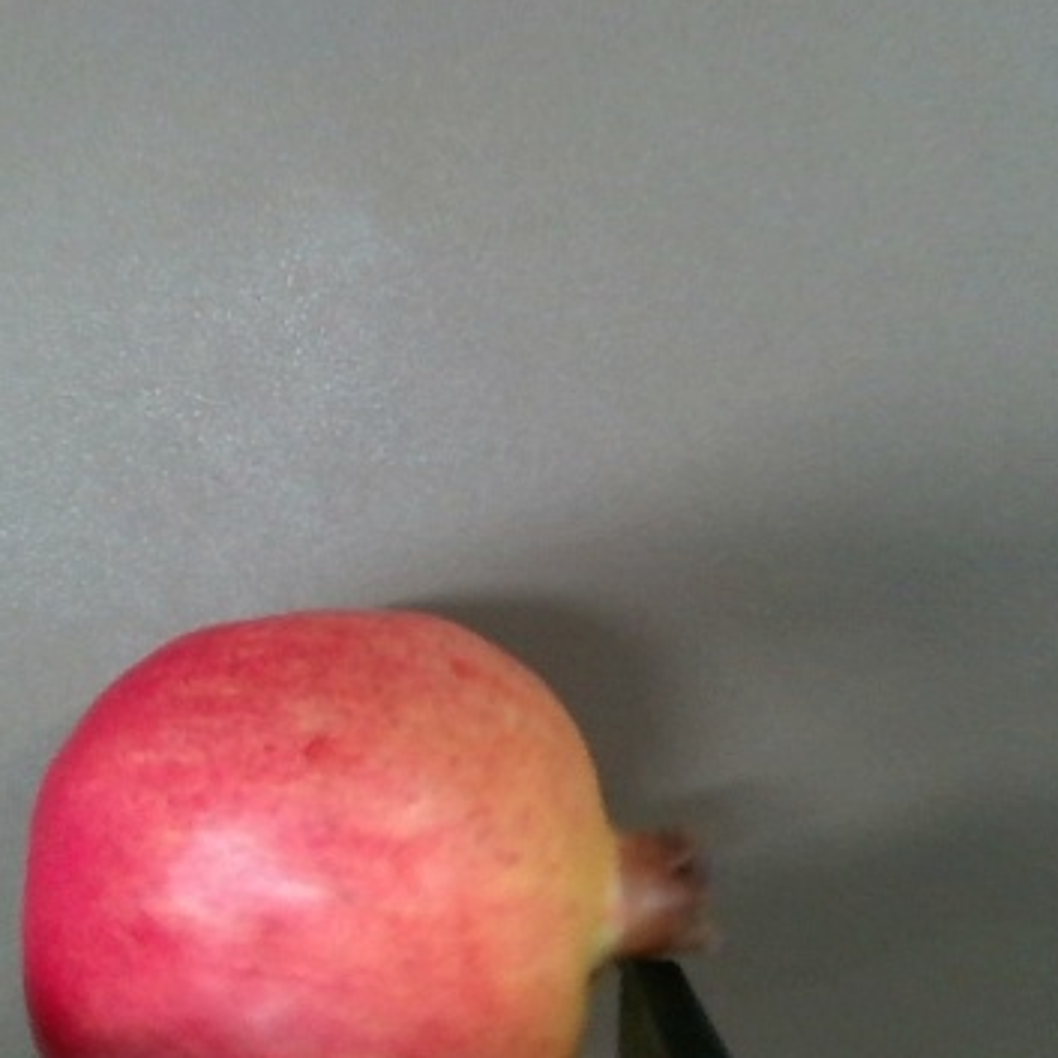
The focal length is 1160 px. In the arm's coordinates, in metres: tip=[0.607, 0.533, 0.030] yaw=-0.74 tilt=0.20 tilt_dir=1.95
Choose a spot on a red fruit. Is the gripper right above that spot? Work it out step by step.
Red fruit: pixel (337, 888)
Where the gripper would land: (290, 987)
Gap right in the image ~ 0.015 m
Gap up in the image ~ 0.027 m
Image right, in the arm's axes = (cos(yaw), sin(yaw)) = (cos(-0.74), sin(-0.74)) = (0.738, -0.674)
Image up, in the arm's axes = (-sin(yaw), cos(yaw)) = (0.674, 0.738)
Move = gap right * image right + gap up * image up = 0.015 * (0.738, -0.674) + 0.027 * (0.674, 0.738) = (0.029, 0.010) m
New position = tip + move = (0.607, 0.533) + (0.029, 0.010) = (0.636, 0.543) m
Distance to move = sqrt(0.029**2 + 0.010**2) = 0.031 m
Lined up (within 0.02 m)? 0.031 >= 0.02, so no
